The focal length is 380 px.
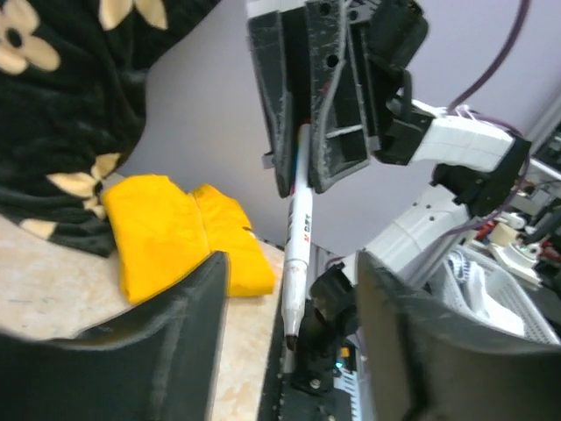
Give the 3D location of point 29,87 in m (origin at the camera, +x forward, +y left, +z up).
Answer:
(0.545, 0.358, 0.176)

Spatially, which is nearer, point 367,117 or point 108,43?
point 367,117

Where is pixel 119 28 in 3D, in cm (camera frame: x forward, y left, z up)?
(55.0, 23.3, 26.3)

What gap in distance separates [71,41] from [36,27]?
0.044 meters

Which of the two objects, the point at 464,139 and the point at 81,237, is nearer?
the point at 464,139

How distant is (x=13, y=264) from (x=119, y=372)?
565mm

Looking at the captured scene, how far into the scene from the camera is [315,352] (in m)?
0.592

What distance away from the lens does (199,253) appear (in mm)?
632

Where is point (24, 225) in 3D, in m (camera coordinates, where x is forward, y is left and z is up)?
(0.574, 0.384, -0.023)

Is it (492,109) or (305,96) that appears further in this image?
(492,109)

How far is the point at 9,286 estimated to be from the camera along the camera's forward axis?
487 millimetres

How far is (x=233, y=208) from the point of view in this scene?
785 millimetres

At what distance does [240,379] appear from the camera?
0.522 meters

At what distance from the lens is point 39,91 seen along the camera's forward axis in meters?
0.550

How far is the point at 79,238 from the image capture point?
1.954 feet

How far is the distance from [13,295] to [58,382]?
536 millimetres

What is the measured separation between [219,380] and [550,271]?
4.181 meters

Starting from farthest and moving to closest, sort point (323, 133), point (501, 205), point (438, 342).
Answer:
point (501, 205)
point (323, 133)
point (438, 342)

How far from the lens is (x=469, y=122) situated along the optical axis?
0.435 m

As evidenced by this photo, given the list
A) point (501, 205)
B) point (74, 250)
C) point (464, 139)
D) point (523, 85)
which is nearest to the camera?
point (464, 139)

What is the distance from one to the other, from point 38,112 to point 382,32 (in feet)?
1.664

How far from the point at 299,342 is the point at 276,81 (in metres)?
0.480

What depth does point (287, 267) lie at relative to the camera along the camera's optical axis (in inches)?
5.70
